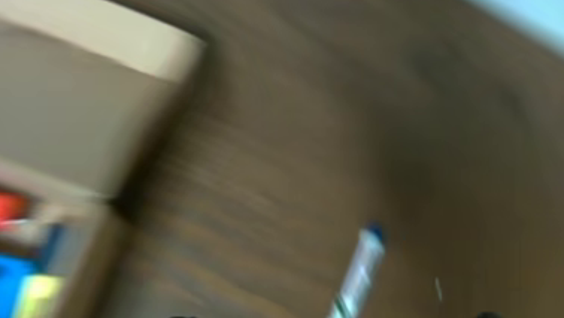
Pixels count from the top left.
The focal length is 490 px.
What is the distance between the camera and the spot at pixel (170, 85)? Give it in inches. The camera is separated from the spot at pixel (170, 85) by 14.3 in.
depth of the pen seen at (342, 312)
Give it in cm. From the lens, the pen seen at (342, 312) is about 35.7 cm away.
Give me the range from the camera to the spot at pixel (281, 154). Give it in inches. The estimated depth of the spot at pixel (281, 154) from the camera is 15.0 in.
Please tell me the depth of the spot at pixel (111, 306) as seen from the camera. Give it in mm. The distance between the lens and the spot at pixel (111, 306) is 335 mm.
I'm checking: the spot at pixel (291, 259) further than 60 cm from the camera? No
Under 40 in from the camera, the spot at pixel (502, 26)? Yes
